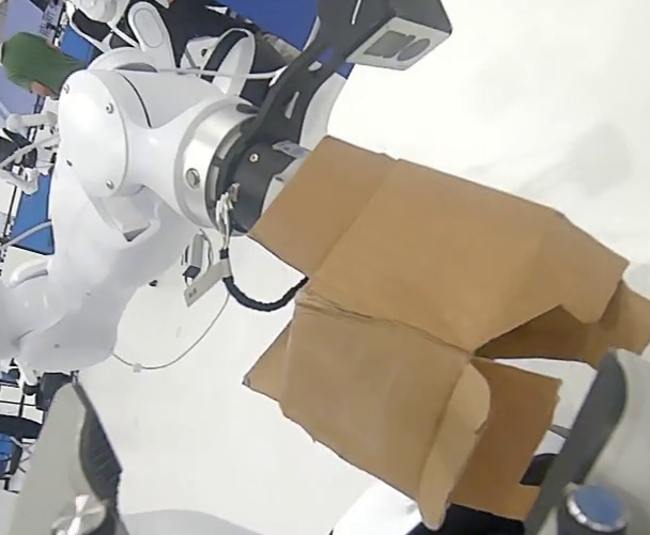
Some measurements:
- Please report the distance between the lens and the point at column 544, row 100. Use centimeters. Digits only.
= 45.5
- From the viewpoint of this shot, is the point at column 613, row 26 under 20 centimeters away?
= no
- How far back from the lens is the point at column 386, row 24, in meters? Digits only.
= 0.237
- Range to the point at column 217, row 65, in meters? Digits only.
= 2.816
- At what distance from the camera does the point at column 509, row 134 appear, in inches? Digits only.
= 18.7
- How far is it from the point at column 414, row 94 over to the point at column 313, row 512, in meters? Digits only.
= 1.308
